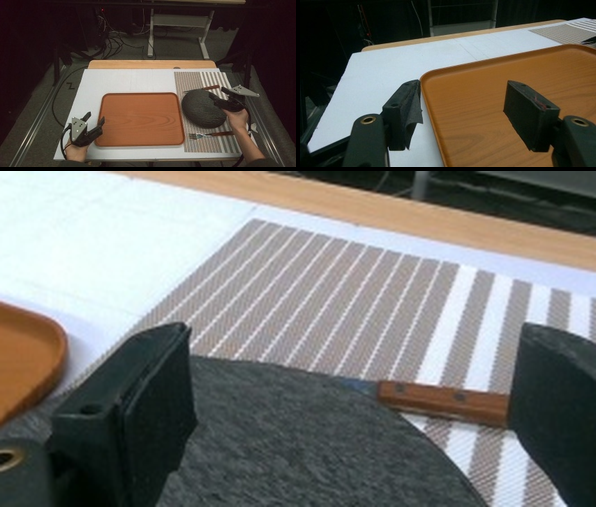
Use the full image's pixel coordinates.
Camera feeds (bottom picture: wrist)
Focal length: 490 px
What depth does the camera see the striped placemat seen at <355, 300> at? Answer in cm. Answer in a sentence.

The striped placemat seen at <355, 300> sits 28.9 cm from the camera.

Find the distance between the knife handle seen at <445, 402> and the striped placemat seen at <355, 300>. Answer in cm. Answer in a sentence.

distance from the knife handle seen at <445, 402> to the striped placemat seen at <355, 300> is roughly 9.2 cm

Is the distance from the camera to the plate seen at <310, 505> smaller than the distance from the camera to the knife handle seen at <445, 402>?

Yep.

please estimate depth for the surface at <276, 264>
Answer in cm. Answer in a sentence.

The estimated depth of the surface at <276, 264> from the camera is 31.7 cm.

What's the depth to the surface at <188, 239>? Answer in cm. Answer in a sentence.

Measured from the camera, the surface at <188, 239> is 33.9 cm away.

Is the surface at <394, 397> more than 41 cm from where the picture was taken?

Nope.

